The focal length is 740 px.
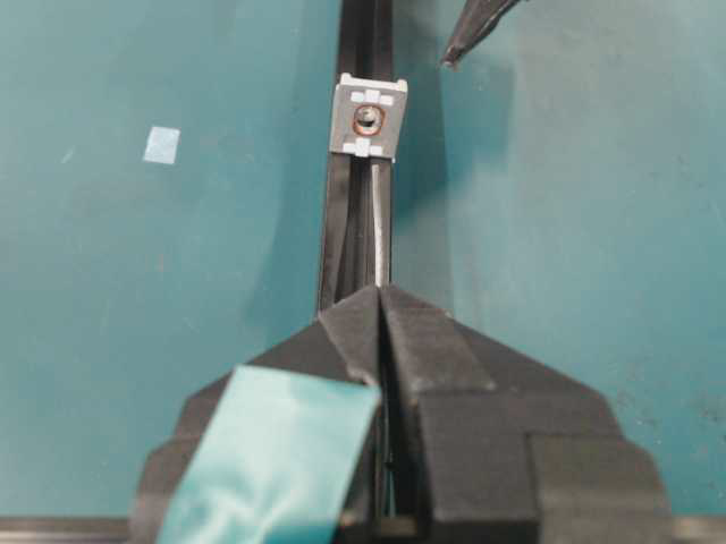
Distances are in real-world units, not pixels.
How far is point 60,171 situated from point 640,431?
8.25 inches

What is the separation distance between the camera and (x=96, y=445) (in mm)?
202

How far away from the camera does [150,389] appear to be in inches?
8.39

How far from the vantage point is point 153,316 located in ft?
0.744

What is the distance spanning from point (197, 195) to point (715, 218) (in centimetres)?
19.8

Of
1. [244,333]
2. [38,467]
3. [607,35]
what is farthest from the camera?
[607,35]

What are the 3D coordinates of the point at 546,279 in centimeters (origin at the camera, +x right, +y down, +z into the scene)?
(6.6, -0.1, 25.8)

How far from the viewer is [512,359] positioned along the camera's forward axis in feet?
0.313

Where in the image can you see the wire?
(378, 221)

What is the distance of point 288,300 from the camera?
0.778ft

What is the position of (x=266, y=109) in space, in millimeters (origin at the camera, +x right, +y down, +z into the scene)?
(-36, -67, 286)

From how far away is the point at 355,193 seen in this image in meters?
0.222

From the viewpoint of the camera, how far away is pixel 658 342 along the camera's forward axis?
9.79 inches

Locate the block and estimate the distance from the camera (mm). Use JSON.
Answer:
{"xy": [369, 119], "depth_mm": 215}

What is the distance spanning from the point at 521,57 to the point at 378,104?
5.75 inches

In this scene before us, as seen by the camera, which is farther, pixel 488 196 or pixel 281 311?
pixel 488 196

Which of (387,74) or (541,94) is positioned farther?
(541,94)

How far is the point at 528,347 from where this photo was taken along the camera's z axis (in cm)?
24.0

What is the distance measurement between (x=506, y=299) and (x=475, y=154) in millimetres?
69
